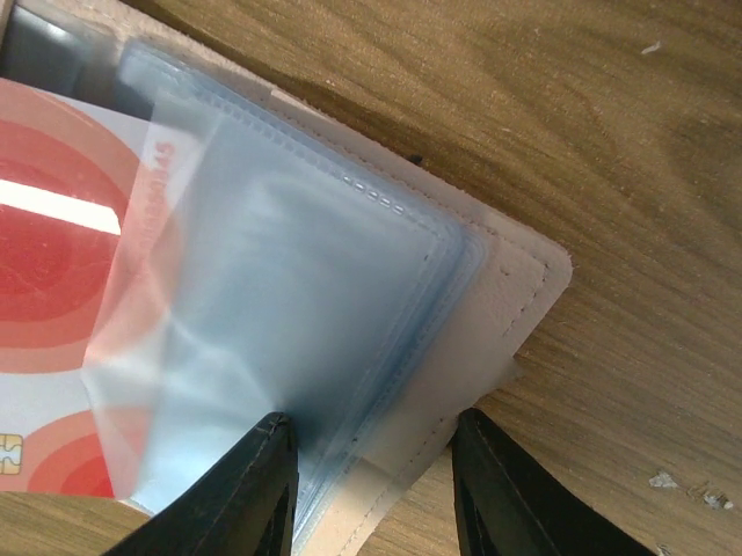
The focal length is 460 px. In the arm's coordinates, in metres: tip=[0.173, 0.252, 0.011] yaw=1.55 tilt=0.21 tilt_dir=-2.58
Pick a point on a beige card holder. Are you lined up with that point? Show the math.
Beige card holder: pixel (526, 272)
Where the gripper would land: (375, 435)
Gap right in the picture ≈ 0.027 m
Gap up in the picture ≈ 0.038 m
Picture right, in the arm's axes = (cos(yaw), sin(yaw)) = (cos(1.55), sin(1.55)) = (0.021, 1.000)
Picture up, in the arm's axes = (-sin(yaw), cos(yaw)) = (-1.000, 0.021)
Move = gap right * picture right + gap up * picture up = 0.027 * (0.021, 1.000) + 0.038 * (-1.000, 0.021) = (-0.037, 0.028) m
Target = tip + move = (0.173, 0.252) + (-0.037, 0.028) = (0.136, 0.280) m
Length of the move = sqrt((-0.037)^2 + 0.028^2) = 0.046 m
Lined up (within 0.02 m)? 0.046 >= 0.02, so no
